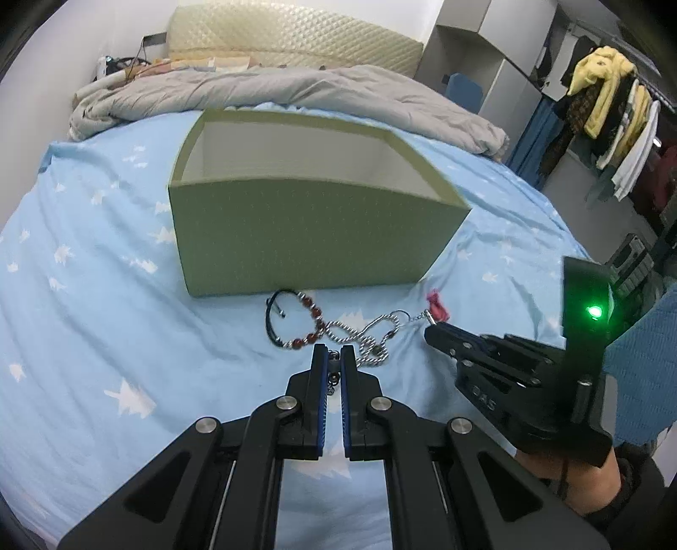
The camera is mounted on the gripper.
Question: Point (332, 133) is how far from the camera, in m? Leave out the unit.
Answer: 0.290

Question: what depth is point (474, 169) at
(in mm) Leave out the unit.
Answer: 668

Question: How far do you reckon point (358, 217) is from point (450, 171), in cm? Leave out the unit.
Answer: 53.2

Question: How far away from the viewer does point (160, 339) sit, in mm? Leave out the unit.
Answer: 170

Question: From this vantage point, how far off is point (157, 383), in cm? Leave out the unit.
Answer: 14.8

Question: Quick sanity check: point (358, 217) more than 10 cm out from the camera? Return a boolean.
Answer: true

